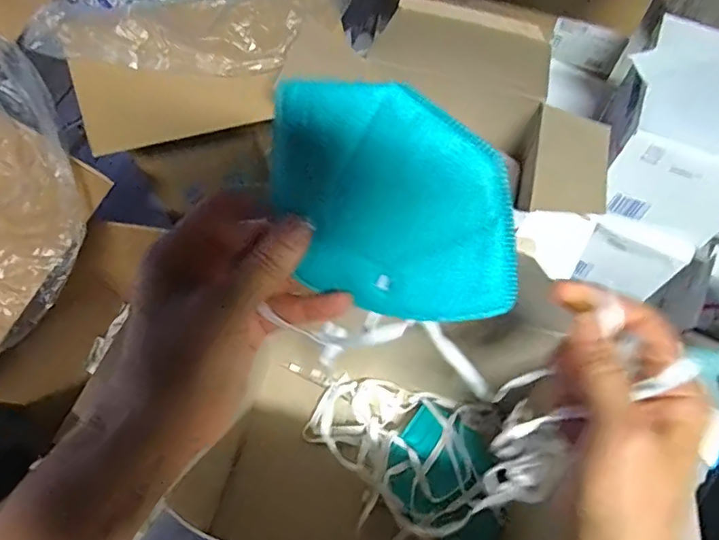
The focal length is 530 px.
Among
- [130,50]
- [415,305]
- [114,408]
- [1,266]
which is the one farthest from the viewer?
[130,50]

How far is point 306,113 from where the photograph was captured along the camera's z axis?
9.49 inches

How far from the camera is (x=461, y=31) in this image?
0.754 meters

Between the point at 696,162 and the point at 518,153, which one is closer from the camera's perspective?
the point at 696,162

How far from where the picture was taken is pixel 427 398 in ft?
1.800

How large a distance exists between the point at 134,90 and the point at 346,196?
61.1 cm

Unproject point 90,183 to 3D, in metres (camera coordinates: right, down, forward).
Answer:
(-0.360, -0.115, 0.707)

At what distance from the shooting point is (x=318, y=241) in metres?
0.258

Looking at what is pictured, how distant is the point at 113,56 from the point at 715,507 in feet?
3.396

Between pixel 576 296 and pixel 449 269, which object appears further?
pixel 576 296

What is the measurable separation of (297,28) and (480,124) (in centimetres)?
29.7

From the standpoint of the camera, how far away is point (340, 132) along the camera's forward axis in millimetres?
241

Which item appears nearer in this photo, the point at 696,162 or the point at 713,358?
the point at 696,162

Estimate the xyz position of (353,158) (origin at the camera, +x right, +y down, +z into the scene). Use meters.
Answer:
(-0.003, -0.051, 0.244)

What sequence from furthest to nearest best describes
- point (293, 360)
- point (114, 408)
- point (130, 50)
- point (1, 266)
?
point (130, 50)
point (1, 266)
point (293, 360)
point (114, 408)

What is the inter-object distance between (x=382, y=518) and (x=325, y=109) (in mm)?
392

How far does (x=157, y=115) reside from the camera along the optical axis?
2.420ft

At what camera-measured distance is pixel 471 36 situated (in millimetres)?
755

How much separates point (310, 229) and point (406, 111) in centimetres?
7.1

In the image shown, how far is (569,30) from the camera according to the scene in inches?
37.69

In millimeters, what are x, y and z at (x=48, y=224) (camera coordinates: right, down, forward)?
(-391, -58, 667)

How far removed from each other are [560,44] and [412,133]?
89.1 cm

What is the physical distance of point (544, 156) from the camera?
0.673 meters
